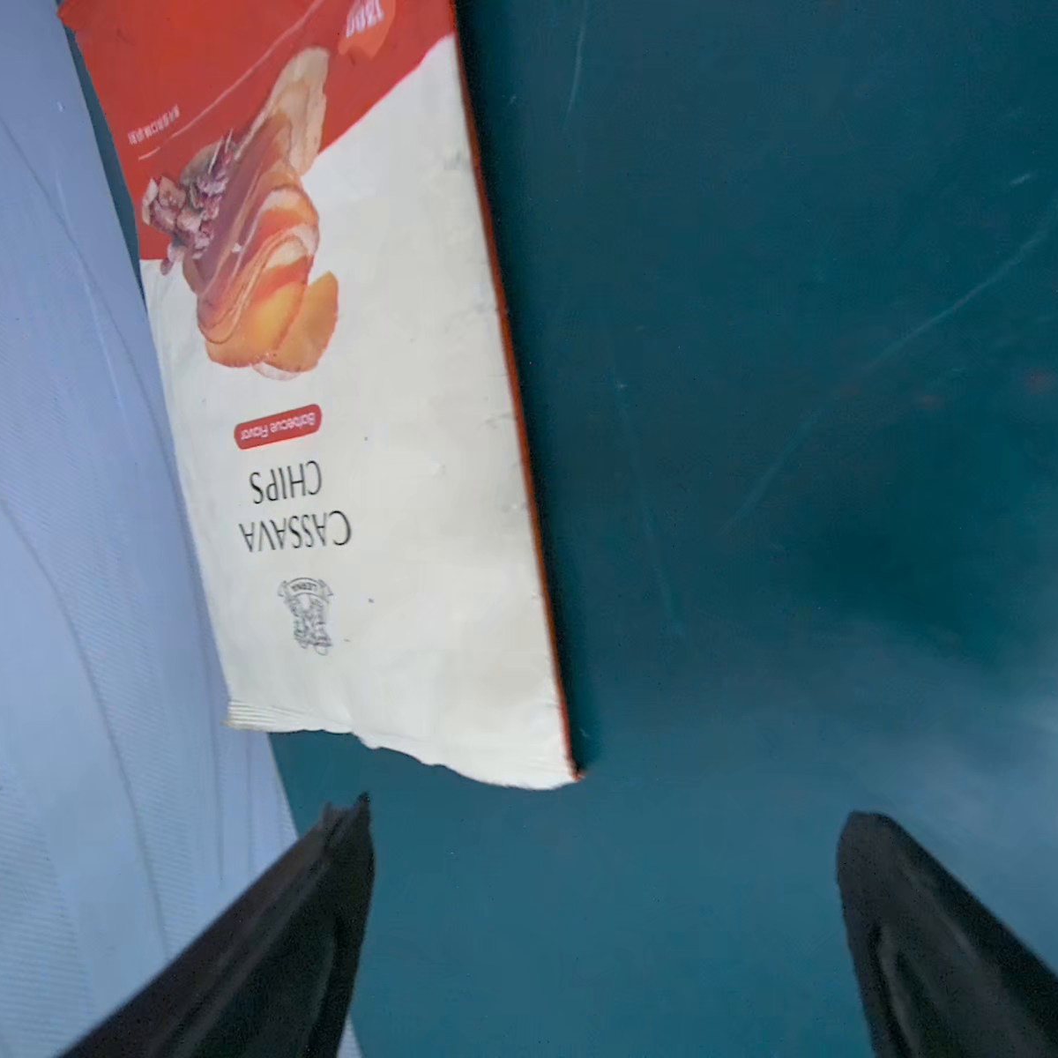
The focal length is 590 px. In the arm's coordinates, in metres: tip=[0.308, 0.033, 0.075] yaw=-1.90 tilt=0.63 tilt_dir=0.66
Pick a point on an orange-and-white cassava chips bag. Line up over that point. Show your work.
Orange-and-white cassava chips bag: at (355, 459)
Spot straight below the gripper: (736, 697)
Offset right in the image ≈ -0.121 m
Offset up in the image ≈ 0.054 m
Image right, in the arm's axes = (cos(yaw), sin(yaw)) = (cos(-1.90), sin(-1.90)) = (-0.323, -0.946)
Image up, in the arm's axes = (-sin(yaw), cos(yaw)) = (0.946, -0.323)
Move = offset right × image right + offset up × image up = -0.121 × (-0.323, -0.946) + 0.054 × (0.946, -0.323) = (0.090, 0.097) m
New position = tip + move = (0.308, 0.033) + (0.090, 0.097) = (0.398, 0.130) m
Length of the move = √(0.090² + 0.097²) = 0.132 m
Lined up before moving (within 0.02 m)? 0.132 ≥ 0.02, so no
